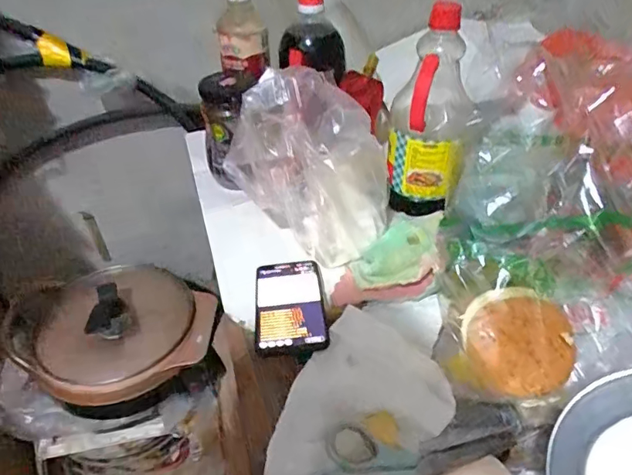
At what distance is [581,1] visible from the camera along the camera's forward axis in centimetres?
93.7

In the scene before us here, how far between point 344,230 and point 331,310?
0.341 ft

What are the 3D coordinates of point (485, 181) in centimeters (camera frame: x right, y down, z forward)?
(14.6, -4.8, 43.7)

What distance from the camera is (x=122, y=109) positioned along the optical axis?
93.9 cm

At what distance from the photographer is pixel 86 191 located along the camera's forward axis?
43.04 inches

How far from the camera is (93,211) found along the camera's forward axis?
1.153m

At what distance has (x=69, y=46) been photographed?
873 mm

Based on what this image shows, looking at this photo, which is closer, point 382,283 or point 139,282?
point 382,283

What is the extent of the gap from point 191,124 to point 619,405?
2.894 ft

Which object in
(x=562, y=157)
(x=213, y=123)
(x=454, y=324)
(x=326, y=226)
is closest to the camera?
(x=562, y=157)

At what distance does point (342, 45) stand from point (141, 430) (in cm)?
83.9

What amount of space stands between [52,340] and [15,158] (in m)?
0.387

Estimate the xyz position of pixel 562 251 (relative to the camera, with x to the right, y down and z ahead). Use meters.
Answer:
(0.204, 0.012, 0.420)

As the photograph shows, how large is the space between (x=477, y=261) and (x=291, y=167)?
210mm

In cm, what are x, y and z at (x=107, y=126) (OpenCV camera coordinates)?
(-40.4, -21.4, 98.2)

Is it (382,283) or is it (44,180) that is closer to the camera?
(382,283)

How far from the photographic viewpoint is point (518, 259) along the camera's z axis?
0.429m

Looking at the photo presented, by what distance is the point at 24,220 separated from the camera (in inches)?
44.86

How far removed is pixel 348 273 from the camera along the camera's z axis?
0.581 m

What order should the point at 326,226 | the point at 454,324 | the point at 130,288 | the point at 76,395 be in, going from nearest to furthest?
the point at 454,324 < the point at 326,226 < the point at 76,395 < the point at 130,288

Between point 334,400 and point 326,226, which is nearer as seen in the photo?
point 334,400

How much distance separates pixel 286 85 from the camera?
0.486 meters

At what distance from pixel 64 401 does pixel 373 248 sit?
0.674m
